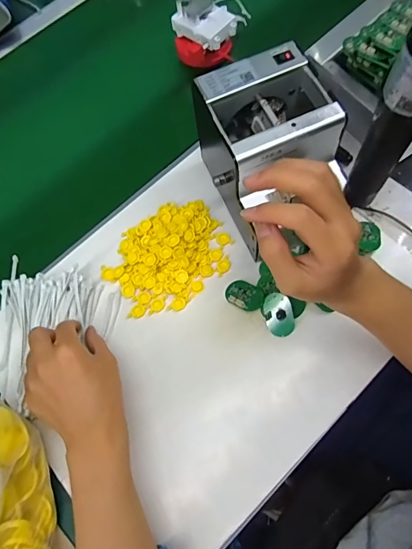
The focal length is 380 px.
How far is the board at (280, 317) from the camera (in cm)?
45.9
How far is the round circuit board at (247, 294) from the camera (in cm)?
47.6
